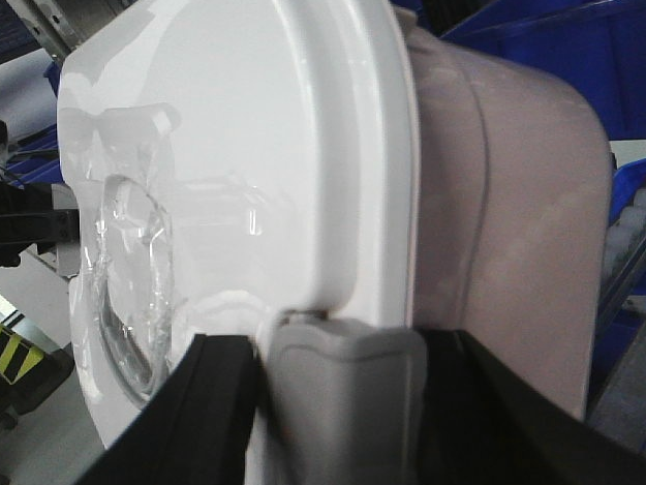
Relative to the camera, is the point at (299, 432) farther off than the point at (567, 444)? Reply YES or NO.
YES.
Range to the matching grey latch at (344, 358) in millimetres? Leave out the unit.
85
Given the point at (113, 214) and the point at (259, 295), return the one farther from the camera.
point at (113, 214)
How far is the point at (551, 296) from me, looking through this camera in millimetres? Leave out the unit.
132
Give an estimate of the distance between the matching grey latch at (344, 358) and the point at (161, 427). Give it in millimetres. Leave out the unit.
30
